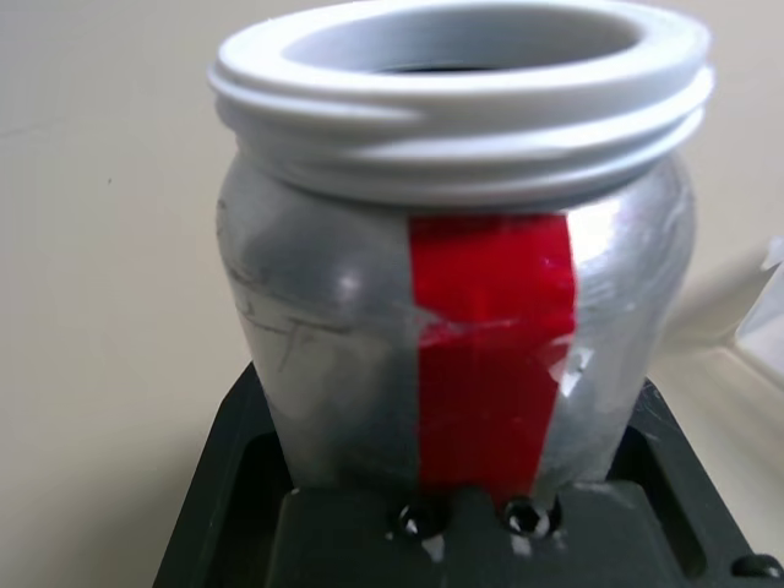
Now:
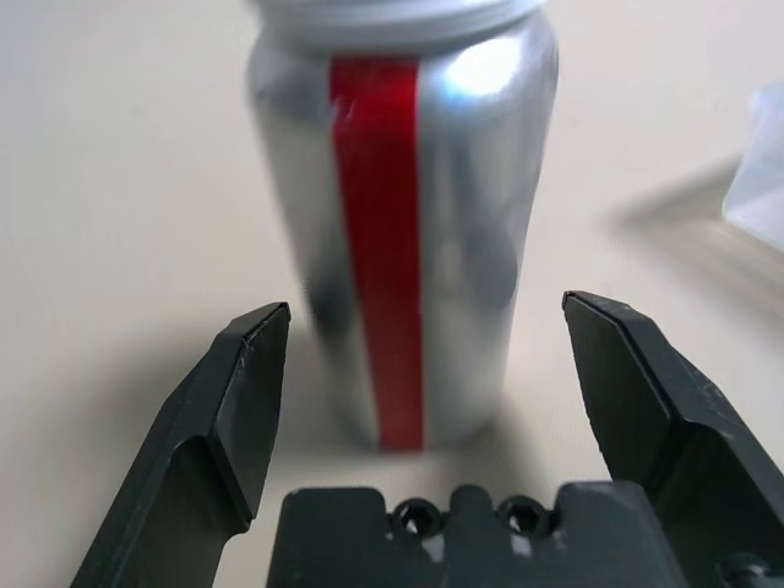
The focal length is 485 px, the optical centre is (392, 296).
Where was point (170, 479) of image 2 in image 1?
on the gripper
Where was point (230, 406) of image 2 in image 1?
on the gripper
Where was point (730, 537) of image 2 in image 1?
on the gripper
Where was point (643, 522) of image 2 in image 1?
on the gripper
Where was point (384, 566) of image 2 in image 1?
on the gripper
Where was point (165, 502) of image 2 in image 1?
on the gripper
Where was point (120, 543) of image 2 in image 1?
on the gripper
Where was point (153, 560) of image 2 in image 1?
on the gripper
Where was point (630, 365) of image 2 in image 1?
on the gripper
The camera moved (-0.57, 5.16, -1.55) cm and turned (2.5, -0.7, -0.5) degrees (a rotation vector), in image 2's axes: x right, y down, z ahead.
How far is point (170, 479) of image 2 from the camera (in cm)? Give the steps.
Match in image 1: it moves with the camera, so can't triangulate
Depth ≈ 7.4 cm
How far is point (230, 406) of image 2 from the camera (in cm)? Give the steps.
Match in image 1: it moves with the camera, so can't triangulate
Depth ≈ 8.8 cm
